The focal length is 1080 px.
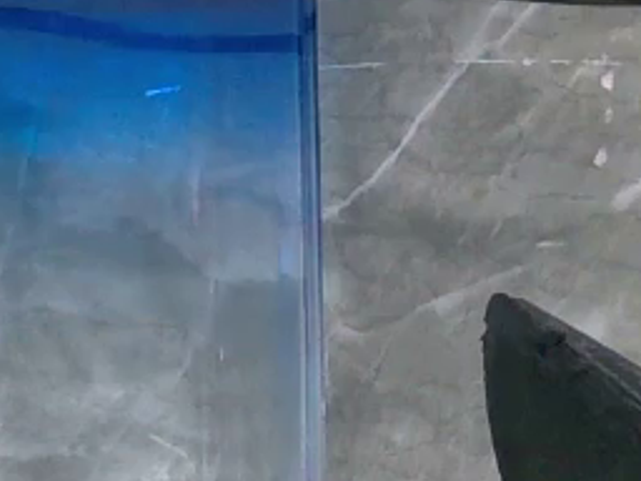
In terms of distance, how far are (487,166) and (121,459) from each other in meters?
0.111

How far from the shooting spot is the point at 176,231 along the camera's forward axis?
0.151m

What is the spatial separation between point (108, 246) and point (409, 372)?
0.340 ft

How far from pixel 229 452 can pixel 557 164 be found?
0.108m

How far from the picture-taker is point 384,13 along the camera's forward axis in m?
0.224

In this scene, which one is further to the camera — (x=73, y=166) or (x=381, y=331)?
(x=381, y=331)

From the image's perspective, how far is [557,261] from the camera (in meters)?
0.235

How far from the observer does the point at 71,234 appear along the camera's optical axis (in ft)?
0.476

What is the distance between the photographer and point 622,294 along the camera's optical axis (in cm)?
23.7

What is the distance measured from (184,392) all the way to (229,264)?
19mm

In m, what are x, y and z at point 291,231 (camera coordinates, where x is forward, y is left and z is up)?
(0.158, 0.005, 0.001)

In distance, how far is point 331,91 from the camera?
8.88 inches

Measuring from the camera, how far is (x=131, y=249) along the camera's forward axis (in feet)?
0.487

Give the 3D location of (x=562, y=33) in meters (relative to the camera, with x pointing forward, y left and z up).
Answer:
(0.228, -0.049, 0.043)

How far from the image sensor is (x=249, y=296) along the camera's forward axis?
156 mm

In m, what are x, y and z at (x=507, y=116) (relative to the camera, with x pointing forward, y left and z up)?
(0.229, -0.038, 0.026)

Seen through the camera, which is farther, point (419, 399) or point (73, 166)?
point (419, 399)

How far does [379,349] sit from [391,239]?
0.024m

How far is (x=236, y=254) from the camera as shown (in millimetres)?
154

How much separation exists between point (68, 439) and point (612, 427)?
0.249ft
